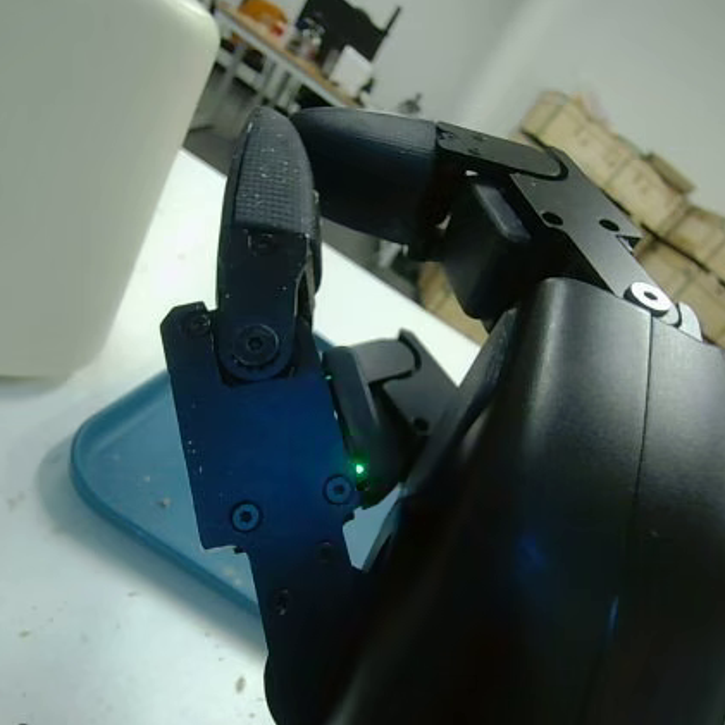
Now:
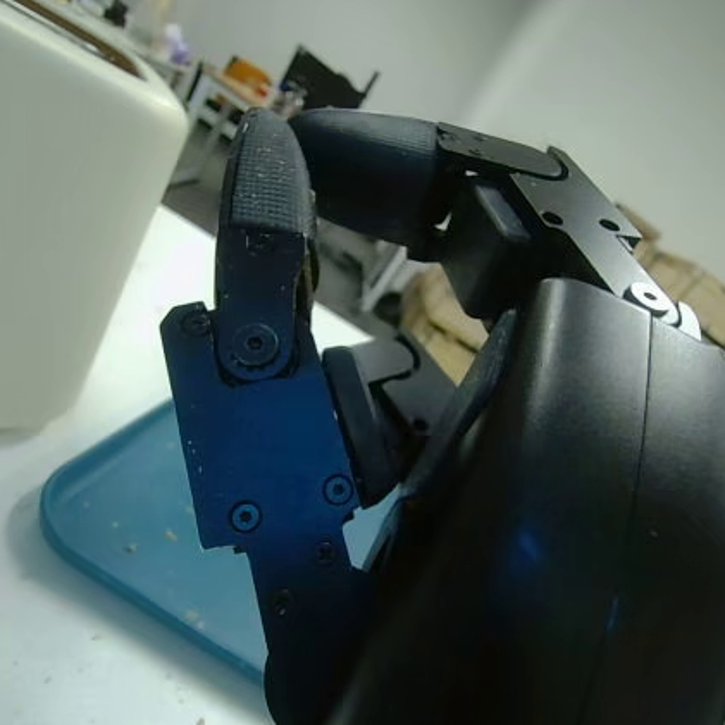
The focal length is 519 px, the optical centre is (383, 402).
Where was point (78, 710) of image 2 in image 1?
[117, 668]
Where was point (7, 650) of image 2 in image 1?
[42, 606]
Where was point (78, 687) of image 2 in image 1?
[116, 645]
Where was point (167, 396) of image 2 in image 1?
hidden
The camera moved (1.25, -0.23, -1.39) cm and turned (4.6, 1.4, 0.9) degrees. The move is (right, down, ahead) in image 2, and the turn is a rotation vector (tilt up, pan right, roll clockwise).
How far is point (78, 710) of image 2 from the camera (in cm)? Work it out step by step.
Same point in image 1: (117, 668)
Lens distortion: small
With the camera's turn undone = (117, 668) rotated by (-4.6, -1.4, -0.9) degrees = (93, 732)
Disparity in y = 732 - 710 = 22 px
Pixels from centre = 732 - 402 = 330 px
Depth = (focal length × move down - pixels from centre × move ahead) / disparity = (519 × (-0.23) - 330 × (-1.39)) / 22 = (-119.37 - (-458.7)) / 22 = 339.33 / 22 = 15.4 cm
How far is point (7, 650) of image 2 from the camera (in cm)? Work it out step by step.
Same point in image 1: (42, 606)
Lens distortion: small
With the camera's turn undone = (42, 606) rotated by (-4.6, -1.4, -0.9) degrees = (14, 666)
Disparity in y = 666 - 650 = 16 px
Pixels from centre = 666 - 402 = 264 px
Depth = (focal length × move down - pixels from centre × move ahead) / disparity = (519 × (-0.23) - 264 × (-1.39)) / 16 = (-119.37 - (-366.96)) / 16 = 247.59 / 16 = 15.5 cm
